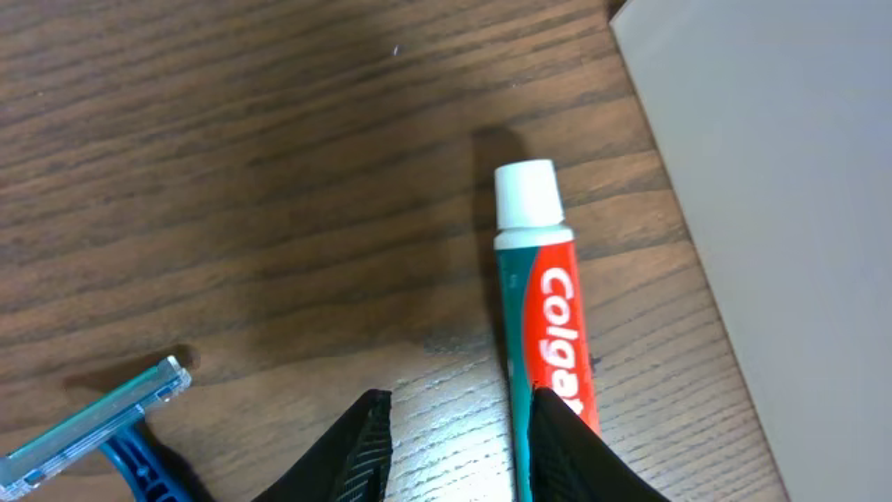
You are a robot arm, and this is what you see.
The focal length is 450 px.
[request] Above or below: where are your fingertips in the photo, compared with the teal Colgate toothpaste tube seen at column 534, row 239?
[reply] below
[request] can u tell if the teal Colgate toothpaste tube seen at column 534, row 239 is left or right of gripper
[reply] right
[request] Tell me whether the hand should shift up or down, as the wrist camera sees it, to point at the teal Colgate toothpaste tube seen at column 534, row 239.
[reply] up
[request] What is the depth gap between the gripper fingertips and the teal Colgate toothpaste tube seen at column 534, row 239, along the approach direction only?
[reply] 1.5 inches
